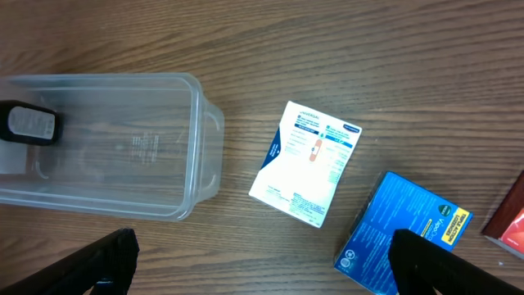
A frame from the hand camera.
how much do we shift the wrist sideways to center the fingers on the container at (x=132, y=164)
In centimetres, please. A rough figure will do.

left 17 centimeters

Where along the depth axis is the container at (x=132, y=164), counting from the camera (centimetres)? A rough figure will do.

about 35 centimeters

Does the blue box at (x=404, y=206) lie closer than 10 centimeters to the tips of the claw? (Y/N)

N

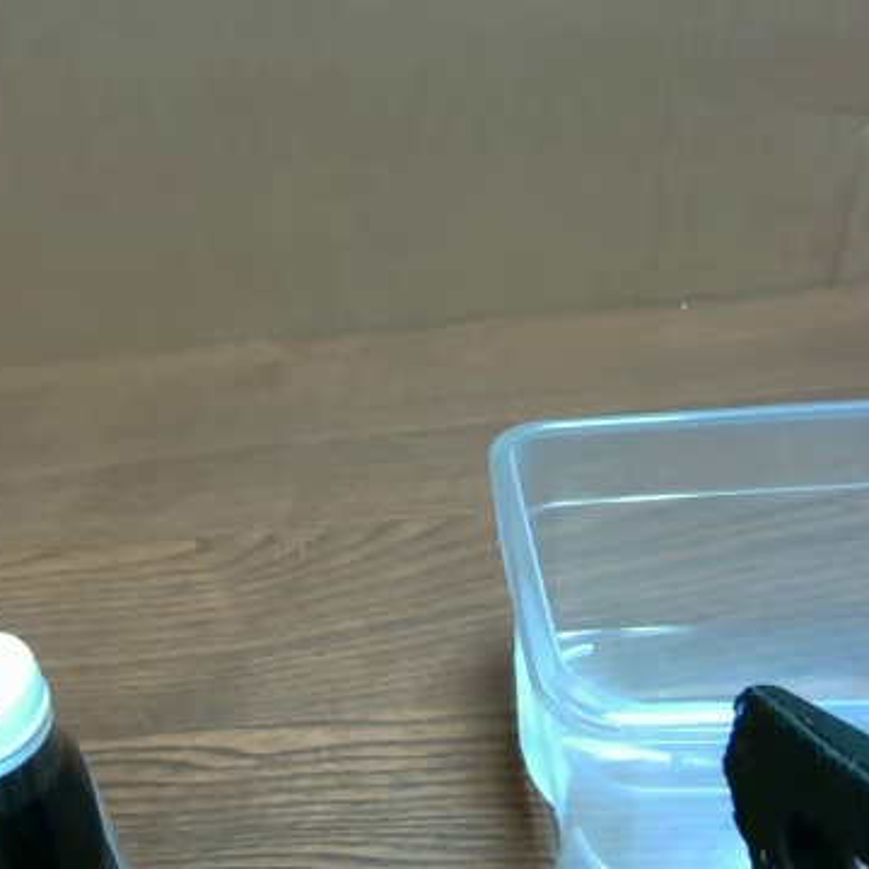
how much do we shift the wrist sideways to center the fingers on the container at (x=858, y=551)
In centimetres, please. A rough figure will do.

right 19 centimeters

Where along the depth axis is the container at (x=858, y=551), counting from the camera (centimetres)? A rough figure will do.

about 30 centimeters

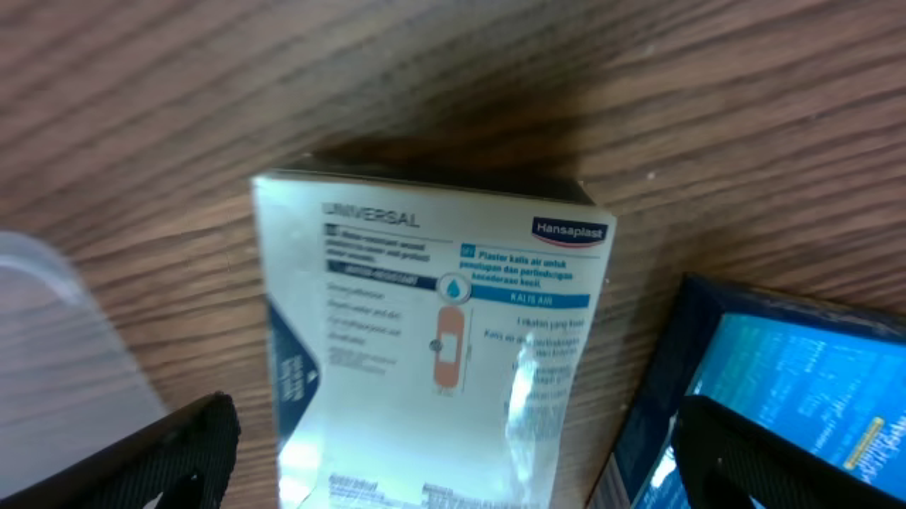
how much do we shift the wrist sideways to center the fingers on the blue box at (x=790, y=358)
In centimetres, please. A rough figure will do.

right 9 centimeters

Where along the depth axis is the blue box at (x=790, y=358), counting from the camera (centimetres)? A rough figure will do.

about 12 centimeters

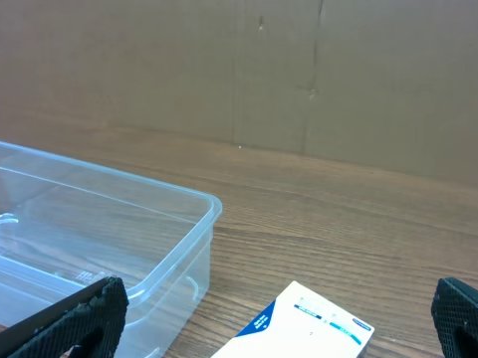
how much do we shift the wrist sideways to center the fingers on the container at (x=71, y=222)
In centimetres, please. A rough figure will do.

left 24 centimeters

Where along the depth axis is the container at (x=71, y=222), counting from the camera (centimetres)? A rough figure will do.

about 38 centimeters

